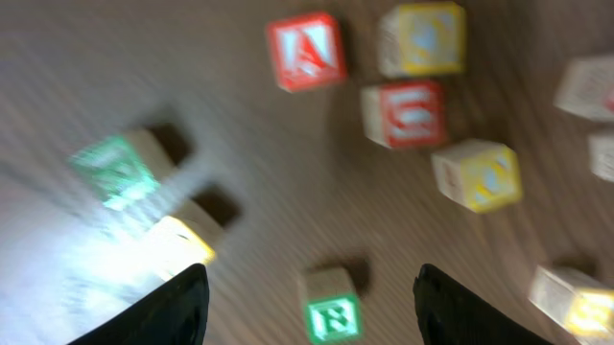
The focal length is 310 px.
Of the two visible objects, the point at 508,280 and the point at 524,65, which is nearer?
the point at 524,65

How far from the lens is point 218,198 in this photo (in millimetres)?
189

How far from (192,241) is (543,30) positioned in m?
0.23

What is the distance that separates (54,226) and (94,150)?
0.07 m

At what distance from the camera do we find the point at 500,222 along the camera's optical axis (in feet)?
0.69

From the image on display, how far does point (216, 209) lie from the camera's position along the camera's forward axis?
19.0 centimetres

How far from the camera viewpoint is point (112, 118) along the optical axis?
6.79 inches

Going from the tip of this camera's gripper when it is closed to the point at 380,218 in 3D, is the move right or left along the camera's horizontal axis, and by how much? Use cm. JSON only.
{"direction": "right", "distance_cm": 4.7}

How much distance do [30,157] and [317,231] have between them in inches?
6.68

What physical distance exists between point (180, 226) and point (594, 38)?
26.4 centimetres

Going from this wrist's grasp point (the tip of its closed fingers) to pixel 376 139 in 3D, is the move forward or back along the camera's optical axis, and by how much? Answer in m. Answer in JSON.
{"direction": "forward", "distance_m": 0.075}

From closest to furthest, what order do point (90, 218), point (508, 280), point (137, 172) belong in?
point (137, 172), point (90, 218), point (508, 280)

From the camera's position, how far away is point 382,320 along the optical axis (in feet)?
0.72

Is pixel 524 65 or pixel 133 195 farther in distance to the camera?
pixel 524 65

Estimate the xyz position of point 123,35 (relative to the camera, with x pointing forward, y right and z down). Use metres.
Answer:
(0.164, -0.099, -0.073)

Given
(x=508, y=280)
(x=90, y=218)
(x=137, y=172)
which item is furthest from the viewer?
(x=508, y=280)

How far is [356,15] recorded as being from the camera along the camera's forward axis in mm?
172

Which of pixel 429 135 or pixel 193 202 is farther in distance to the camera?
pixel 193 202

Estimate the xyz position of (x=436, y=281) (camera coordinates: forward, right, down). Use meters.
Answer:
(0.081, 0.033, 0.028)

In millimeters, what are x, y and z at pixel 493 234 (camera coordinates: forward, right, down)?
(211, 125, 42)

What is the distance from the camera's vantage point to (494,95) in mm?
190

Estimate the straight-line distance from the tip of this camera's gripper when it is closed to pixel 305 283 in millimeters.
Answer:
106

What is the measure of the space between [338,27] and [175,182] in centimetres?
12.9

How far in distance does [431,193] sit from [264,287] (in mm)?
125

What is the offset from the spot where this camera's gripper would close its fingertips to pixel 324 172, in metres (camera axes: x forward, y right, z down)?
(0.096, 0.010, -0.034)

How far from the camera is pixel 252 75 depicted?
17.5 centimetres

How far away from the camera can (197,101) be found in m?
0.17
